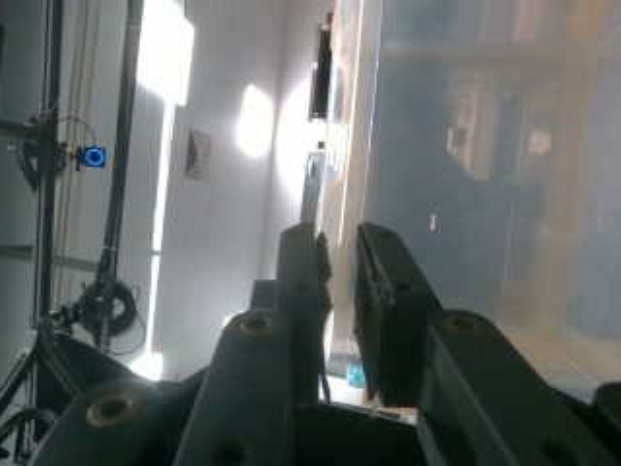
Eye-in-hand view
The range from the camera to the spot at x=210, y=191 is 3.3 meters.
Looking at the spot at x=229, y=134 and the spot at x=12, y=57, the one further back is the spot at x=229, y=134.
In camera coordinates, the spot at x=160, y=51 has a depth of 2.7 meters.
Looking through the camera, the spot at x=74, y=263 is about 1.7 meters away.
